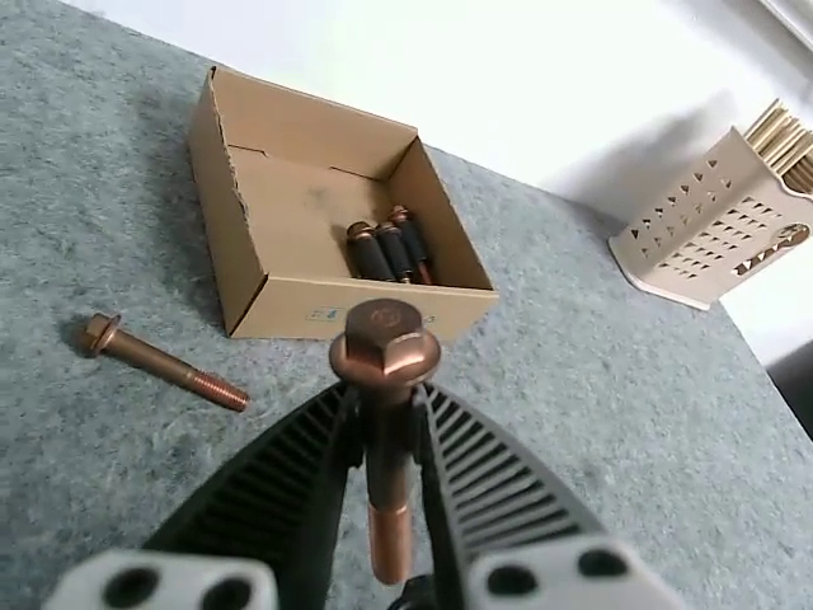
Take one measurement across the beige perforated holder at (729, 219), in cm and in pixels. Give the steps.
Real size ≈ 15.7 cm
Edge pixels: (648, 292), (777, 176)
Size in the image = √((777 − 648)² + (292 − 176)²) = 173 px
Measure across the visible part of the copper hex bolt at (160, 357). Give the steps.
Real size ≈ 6.3 cm
Edge pixels: (86, 328), (230, 384)
Size in the image = √((230 − 86)² + (384 − 328)²) = 155 px
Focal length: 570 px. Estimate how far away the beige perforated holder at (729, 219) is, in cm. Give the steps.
Depth = focal length × real size ÷ size in the image = 570 × 15.7 ÷ 173 = 51.7 cm
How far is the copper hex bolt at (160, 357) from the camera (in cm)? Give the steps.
Depth = focal length × real size ÷ size in the image = 570 × 6.3 ÷ 155 = 23.2 cm
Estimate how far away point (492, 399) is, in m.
0.36
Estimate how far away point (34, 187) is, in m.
0.28
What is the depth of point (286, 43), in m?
0.43
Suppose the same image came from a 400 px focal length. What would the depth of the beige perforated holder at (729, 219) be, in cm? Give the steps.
Depth = focal length × real size ÷ size in the image = 400 × 15.7 ÷ 173 = 36.3 cm
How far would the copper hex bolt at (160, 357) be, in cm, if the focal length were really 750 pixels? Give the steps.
Depth = focal length × real size ÷ size in the image = 750 × 6.3 ÷ 155 = 30.5 cm
